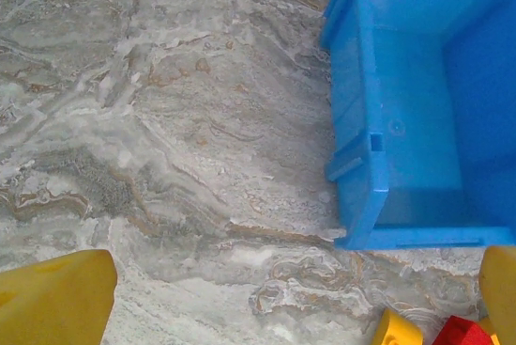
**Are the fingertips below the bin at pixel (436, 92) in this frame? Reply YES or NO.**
YES

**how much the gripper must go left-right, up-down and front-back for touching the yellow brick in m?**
0.081 to the right, then 0.203 down, then 0.122 forward

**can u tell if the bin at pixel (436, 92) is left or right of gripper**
right

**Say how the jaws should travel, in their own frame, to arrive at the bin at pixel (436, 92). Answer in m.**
0.147 to the right, then 0.057 down, then 0.294 forward

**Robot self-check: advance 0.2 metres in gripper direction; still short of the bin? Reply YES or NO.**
YES

